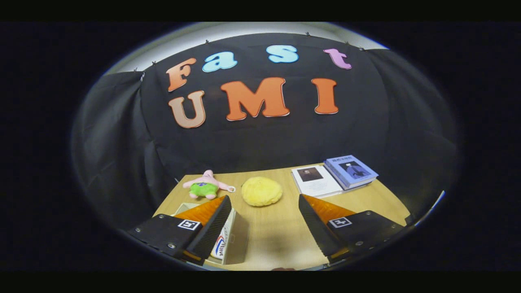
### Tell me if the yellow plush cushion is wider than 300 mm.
No.

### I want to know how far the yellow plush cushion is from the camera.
~505 mm.

